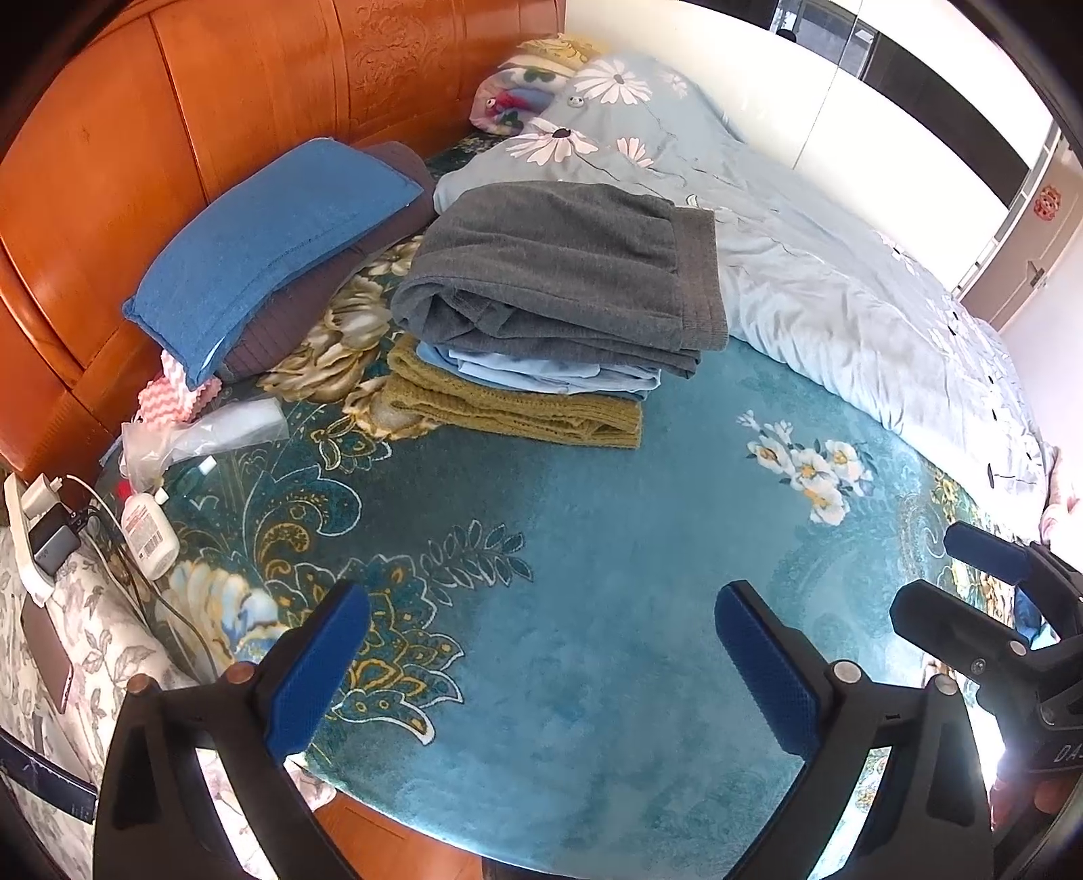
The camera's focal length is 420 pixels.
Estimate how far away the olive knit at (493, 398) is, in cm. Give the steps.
Physical size ≈ 26.0 cm
Endpoints: (390, 369), (640, 440)
Apparent size = √((640 - 390)² + (440 - 369)²) = 260 px
Distance from the camera = focal length · physical size / apparent size = 420 · 26.0 / 260 = 42.0 cm
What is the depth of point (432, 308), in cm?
29.8
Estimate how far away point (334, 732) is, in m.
0.26
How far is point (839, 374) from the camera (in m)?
0.49
